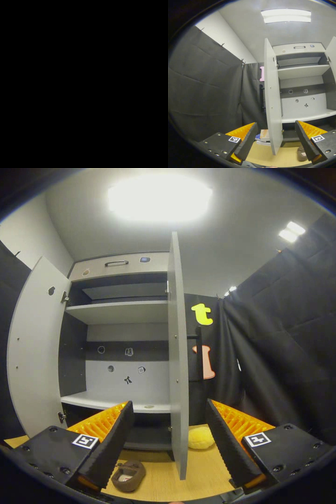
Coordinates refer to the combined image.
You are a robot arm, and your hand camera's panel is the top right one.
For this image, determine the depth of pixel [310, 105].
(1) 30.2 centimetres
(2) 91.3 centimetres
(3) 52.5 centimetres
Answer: 3
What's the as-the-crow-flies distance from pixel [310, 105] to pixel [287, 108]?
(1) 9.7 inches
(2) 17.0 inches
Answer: 1
